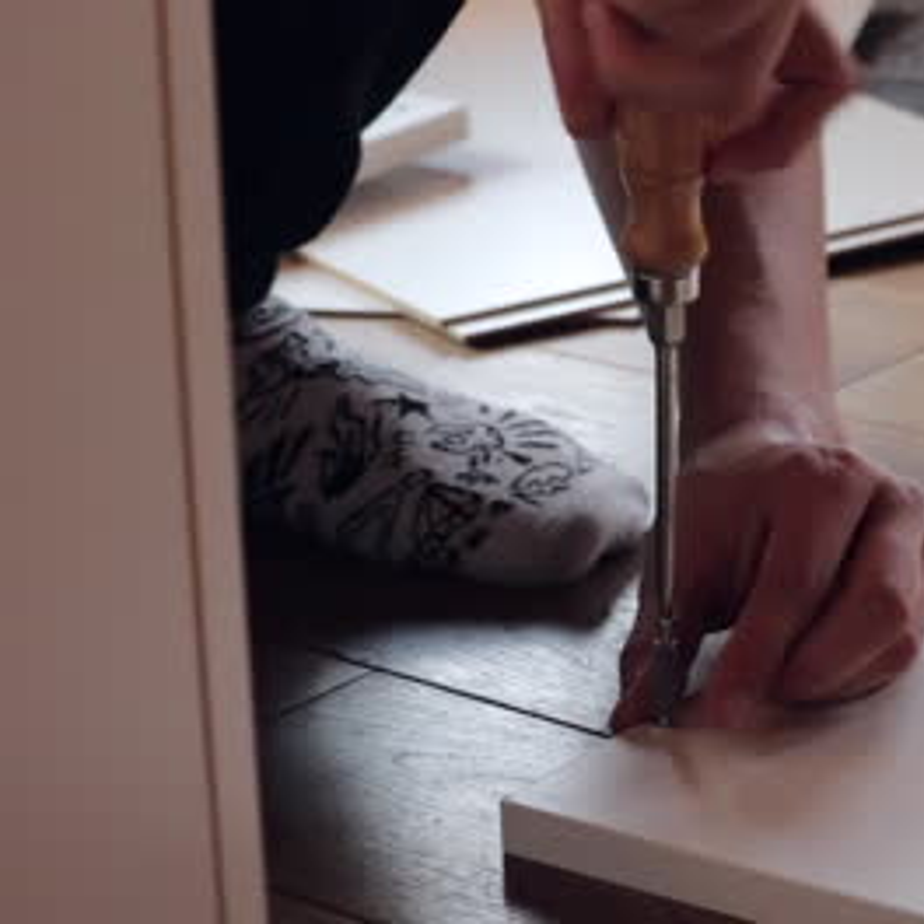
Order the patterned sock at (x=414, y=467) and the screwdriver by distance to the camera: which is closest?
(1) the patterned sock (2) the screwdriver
(2) the screwdriver
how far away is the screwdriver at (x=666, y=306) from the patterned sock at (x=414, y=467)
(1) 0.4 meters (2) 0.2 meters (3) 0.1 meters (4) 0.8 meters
(1) 0.4 meters
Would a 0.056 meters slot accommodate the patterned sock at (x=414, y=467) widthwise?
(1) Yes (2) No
(2) No
